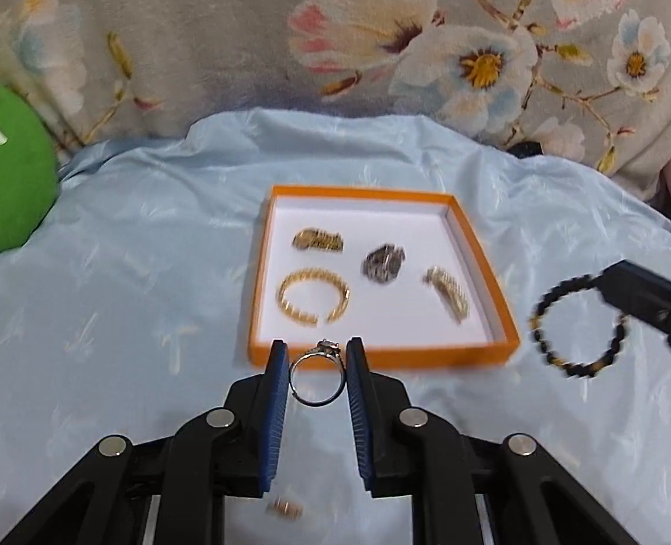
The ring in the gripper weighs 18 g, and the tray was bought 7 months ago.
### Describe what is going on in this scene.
A black gripper holds a silver-coloured ring between its jaws, in front of a shallow white tray with an orange rim that has jewellery in it. The tray rests on pale blue cloth, with a floral fabric behind it. On the right, another black gripper part holds a dark beaded bracelet.

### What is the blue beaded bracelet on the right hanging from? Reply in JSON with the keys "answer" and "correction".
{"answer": "a black gripper jaw at the right edge", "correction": "the beaded bracelet is black with some gold-coloured beads, not blue"}

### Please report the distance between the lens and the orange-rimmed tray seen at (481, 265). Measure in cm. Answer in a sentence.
The camera is 32.8cm from the orange-rimmed tray seen at (481, 265).

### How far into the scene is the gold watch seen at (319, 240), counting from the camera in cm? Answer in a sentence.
The depth is 35.0cm.

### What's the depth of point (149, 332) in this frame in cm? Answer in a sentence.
It's 26.0cm away.

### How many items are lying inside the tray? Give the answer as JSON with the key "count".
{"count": 4}

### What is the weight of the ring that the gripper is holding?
It weighs 18 g.

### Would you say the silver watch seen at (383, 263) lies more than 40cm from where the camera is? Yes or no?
no

